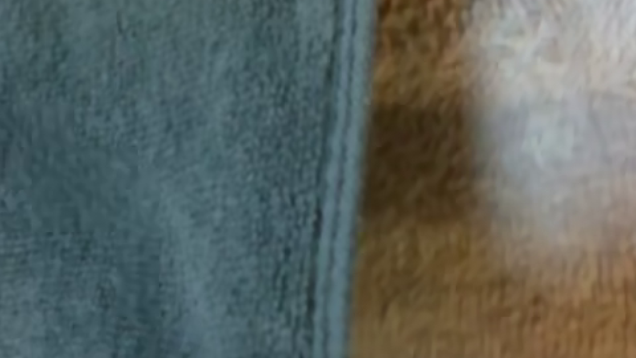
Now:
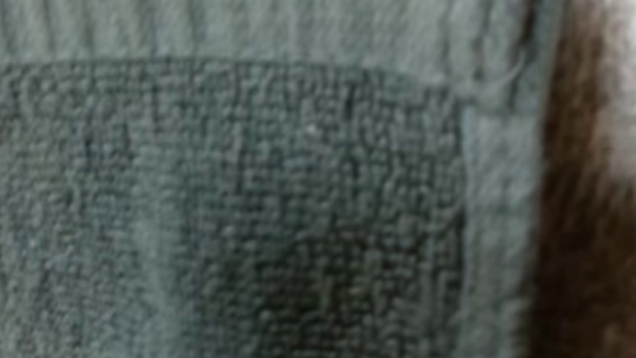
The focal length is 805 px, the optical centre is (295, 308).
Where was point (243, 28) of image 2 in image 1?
out of view
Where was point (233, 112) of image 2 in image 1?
out of view
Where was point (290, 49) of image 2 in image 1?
out of view
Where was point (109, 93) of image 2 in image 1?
out of view
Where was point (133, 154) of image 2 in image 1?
out of view
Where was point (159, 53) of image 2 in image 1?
out of view
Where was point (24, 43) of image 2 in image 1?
out of view
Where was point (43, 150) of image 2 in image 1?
out of view
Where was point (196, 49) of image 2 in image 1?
out of view
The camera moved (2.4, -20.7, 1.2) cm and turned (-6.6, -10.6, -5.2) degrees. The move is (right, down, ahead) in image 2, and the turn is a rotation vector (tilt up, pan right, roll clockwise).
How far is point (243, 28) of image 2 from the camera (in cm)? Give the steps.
Match in image 1: out of view, so can't triangulate
Estimated depth ≈ 10.5 cm
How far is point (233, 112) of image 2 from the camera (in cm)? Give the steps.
Match in image 1: out of view, so can't triangulate
Estimated depth ≈ 10.8 cm
